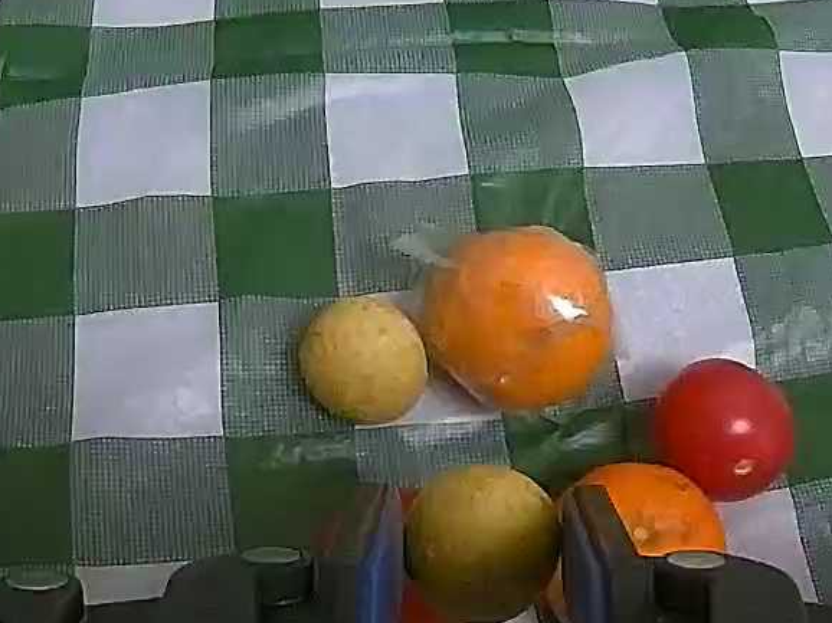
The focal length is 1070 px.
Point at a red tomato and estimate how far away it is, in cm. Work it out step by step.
Position in the image: (720, 423)
Edges: (669, 383), (780, 470)
Size in the image = sqrt((780 - 669)^2 + (470 - 383)^2) = 141 px
Actual size: about 3.0 cm
Depth = focal length * actual size / size in the image = 1070 * 3.0 / 141 = 22.8 cm
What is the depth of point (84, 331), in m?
0.223
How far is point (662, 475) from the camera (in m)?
0.206
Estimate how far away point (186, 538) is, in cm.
20.5
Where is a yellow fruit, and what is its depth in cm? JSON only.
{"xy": [481, 527], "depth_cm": 14.1}
